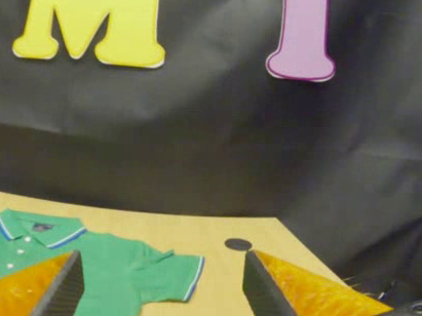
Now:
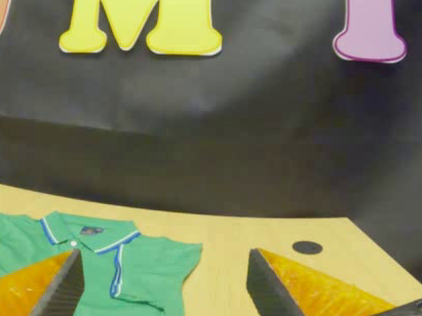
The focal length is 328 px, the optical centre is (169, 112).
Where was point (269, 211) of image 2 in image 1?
[203, 211]
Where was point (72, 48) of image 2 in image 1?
[25, 53]
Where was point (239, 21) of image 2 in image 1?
[183, 36]
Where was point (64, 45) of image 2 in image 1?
[17, 50]
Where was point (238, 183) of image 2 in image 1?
[174, 184]
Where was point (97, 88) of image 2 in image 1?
[47, 93]
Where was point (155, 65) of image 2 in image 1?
[102, 73]
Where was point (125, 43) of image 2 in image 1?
[75, 52]
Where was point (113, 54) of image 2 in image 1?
[63, 61]
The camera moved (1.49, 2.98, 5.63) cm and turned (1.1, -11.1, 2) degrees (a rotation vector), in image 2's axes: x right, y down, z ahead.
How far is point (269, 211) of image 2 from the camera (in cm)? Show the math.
In image 1: (203, 211)
Lens distortion: too large to triangulate
Depth by eye ≈ 64.4 cm
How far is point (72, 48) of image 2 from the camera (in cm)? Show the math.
In image 1: (25, 53)
Lens distortion: too large to triangulate
Depth by eye ≈ 68.4 cm
